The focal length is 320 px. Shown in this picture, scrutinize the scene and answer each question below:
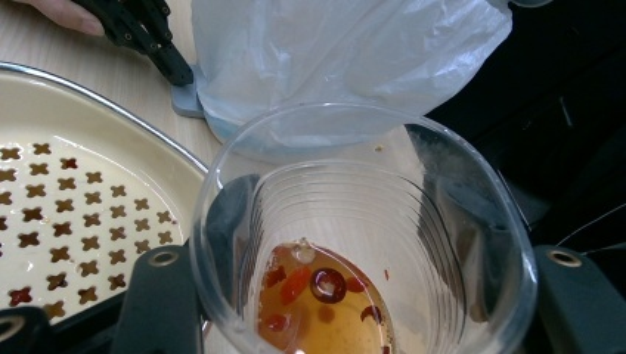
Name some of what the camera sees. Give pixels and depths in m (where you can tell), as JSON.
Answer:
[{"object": "strainer", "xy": [67, 214], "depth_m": 0.143}, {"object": "cup", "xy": [347, 183]}]

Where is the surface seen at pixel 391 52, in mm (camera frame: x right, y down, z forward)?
(55, -87, 223)

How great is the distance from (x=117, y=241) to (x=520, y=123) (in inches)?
66.24

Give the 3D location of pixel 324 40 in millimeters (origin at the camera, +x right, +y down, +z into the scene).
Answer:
(8, -91, 215)

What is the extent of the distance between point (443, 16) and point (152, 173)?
0.200 meters

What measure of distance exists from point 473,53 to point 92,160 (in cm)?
25.7

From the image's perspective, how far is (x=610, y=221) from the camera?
1.599m

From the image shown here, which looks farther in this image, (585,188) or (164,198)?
(585,188)

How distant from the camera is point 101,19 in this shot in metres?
0.261

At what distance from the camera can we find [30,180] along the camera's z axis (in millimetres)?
142

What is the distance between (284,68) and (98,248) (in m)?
0.165

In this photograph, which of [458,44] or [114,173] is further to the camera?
[458,44]

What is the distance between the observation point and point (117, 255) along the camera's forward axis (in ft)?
0.480

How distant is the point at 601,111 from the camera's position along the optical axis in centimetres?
133.8

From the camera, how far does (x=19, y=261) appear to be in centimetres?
12.7

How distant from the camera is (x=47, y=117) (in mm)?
149

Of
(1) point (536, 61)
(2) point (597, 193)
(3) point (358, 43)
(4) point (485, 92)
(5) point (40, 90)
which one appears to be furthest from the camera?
(2) point (597, 193)

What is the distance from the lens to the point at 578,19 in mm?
1157
